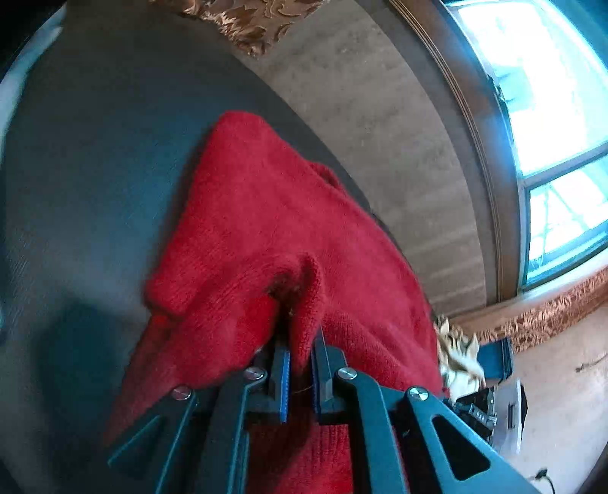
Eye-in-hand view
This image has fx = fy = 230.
The z-distance from the camera to the red sweater seen at [274, 227] is 15.7 cm.
Taking depth into account, the crumpled light cloth seen at [456, 357] and the red sweater seen at [274, 227] are 60.3 cm apart.
The distance of the grey wall seen at [380, 113] from the point at [218, 352] is about 59.6 cm.
The crumpled light cloth seen at [456, 357] has a depth from the camera of 48.1 cm.
The segment joining the point at [330, 93] and the point at [304, 371] has a length of 57.4 cm.
The photo places the grey wall seen at [380, 113] at a depth of 46.6 cm.
